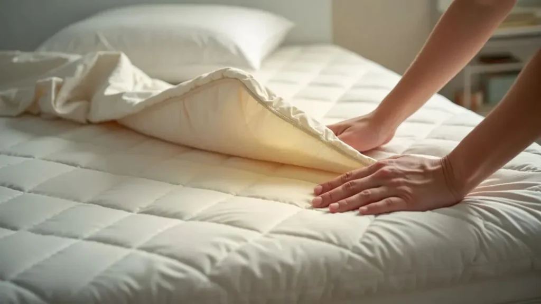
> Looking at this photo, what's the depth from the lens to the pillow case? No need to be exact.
2.2 meters.
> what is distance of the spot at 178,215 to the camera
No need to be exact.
1.3 meters.
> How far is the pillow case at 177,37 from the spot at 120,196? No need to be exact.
0.9 meters.
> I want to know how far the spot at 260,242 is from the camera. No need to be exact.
1.2 meters.
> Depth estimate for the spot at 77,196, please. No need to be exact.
1.4 meters.
